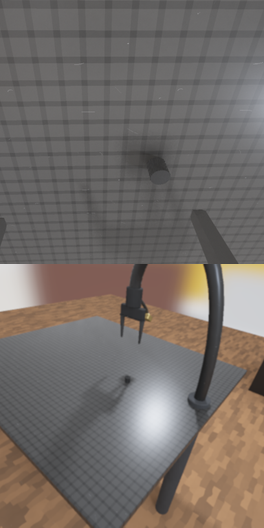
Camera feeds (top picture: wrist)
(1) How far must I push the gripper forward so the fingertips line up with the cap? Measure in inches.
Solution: ~4.7 inches
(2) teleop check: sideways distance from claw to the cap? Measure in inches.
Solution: right 2.9 inches
